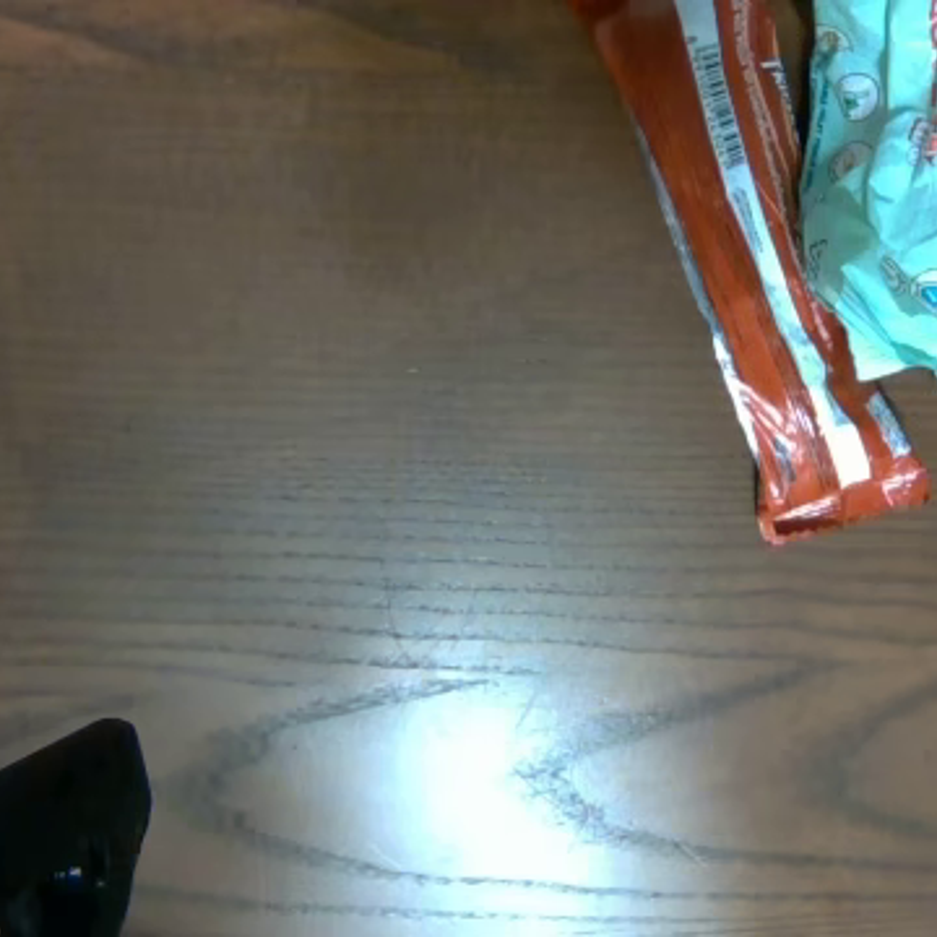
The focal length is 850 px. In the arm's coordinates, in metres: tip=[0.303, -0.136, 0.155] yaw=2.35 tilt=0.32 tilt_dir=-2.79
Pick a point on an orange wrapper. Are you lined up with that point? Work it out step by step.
Orange wrapper: at (688, 50)
Spot straight below the gripper: (476, 489)
Error right in the picture ≈ 0.052 m
Error up in the picture ≈ 0.118 m
Picture right, in the arm's axes = (cos(yaw), sin(yaw)) = (cos(2.35), sin(2.35)) = (-0.703, 0.711)
Picture up, in the arm's axes = (-sin(yaw), cos(yaw)) = (-0.711, -0.703)
Move = error right * picture right + error up * picture up = 0.052 * (-0.703, 0.711) + 0.118 * (-0.711, -0.703) = (-0.120, -0.046) m
New position = tip + move = (0.303, -0.136) + (-0.120, -0.046) = (0.183, -0.182) m
Length of the move = sqrt((-0.120)^2 + (-0.046)^2) = 0.129 m
Lined up (within 0.02 m)? 0.129 >= 0.02, so no
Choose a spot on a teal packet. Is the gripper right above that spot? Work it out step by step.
Teal packet: at (914, 55)
Spot straight below the gripper: (476, 489)
Error right in the picture ≈ 0.105 m
Error up in the picture ≈ 0.116 m
Picture right, in the arm's axes = (cos(yaw), sin(yaw)) = (cos(2.35), sin(2.35)) = (-0.703, 0.711)
Picture up, in the arm's axes = (-sin(yaw), cos(yaw)) = (-0.711, -0.703)
Move = error right * picture right + error up * picture up = 0.105 * (-0.703, 0.711) + 0.116 * (-0.711, -0.703) = (-0.156, -0.007) m
New position = tip + move = (0.303, -0.136) + (-0.156, -0.007) = (0.147, -0.143) m
Length of the move = sqrt((-0.156)^2 + (-0.007)^2) = 0.156 m
Lined up (within 0.02 m)? 0.156 >= 0.02, so no
